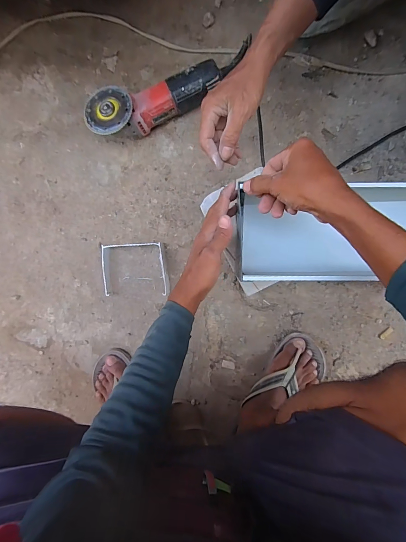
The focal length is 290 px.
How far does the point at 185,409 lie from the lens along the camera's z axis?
0.638 metres

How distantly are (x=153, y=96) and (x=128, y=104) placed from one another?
0.051 metres

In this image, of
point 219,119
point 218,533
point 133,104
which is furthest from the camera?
point 133,104

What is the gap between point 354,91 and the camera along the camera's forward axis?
1.868ft

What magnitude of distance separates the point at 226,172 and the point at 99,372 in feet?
1.659

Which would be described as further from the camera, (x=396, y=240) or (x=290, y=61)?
(x=290, y=61)

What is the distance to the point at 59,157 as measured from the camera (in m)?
0.632

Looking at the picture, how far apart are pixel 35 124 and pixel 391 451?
798 mm

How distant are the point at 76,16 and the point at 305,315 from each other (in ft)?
2.587

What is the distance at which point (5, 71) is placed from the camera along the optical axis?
24.90 inches

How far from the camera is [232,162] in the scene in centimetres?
44.7

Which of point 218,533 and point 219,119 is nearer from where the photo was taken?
point 218,533

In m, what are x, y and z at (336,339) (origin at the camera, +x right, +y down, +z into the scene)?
(0.273, 0.140, 0.598)

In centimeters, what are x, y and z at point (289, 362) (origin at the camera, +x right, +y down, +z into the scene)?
(17.0, 18.0, 57.4)

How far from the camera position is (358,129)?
575mm

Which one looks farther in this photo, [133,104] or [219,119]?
[133,104]

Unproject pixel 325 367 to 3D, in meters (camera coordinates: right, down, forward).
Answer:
(0.250, 0.197, 0.600)

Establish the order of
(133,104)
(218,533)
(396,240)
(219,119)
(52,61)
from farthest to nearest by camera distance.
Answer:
1. (52,61)
2. (133,104)
3. (219,119)
4. (218,533)
5. (396,240)

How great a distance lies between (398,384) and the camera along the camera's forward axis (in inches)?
9.91

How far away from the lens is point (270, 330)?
61.7 cm

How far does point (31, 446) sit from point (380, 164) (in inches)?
29.30

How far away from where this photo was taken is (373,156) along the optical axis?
1.888 ft

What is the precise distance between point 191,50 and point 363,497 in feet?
2.427
